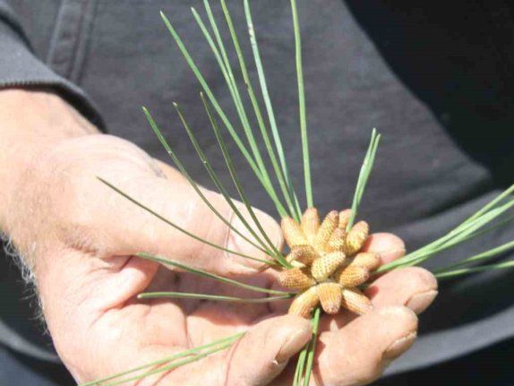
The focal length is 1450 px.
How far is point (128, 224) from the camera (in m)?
0.56
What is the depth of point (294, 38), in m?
0.64
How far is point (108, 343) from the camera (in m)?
0.57
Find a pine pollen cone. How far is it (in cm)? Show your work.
Position in the image: (327, 262)
Opposite edges: (315, 208), (335, 313)
Apparent size = sqrt((335 - 315)^2 + (313 - 208)^2) = 107 px
Physical size: about 4.3 cm
Distance from the camera = focal length * physical size / apparent size = 1450 * 4.3 / 107 = 58.3 cm
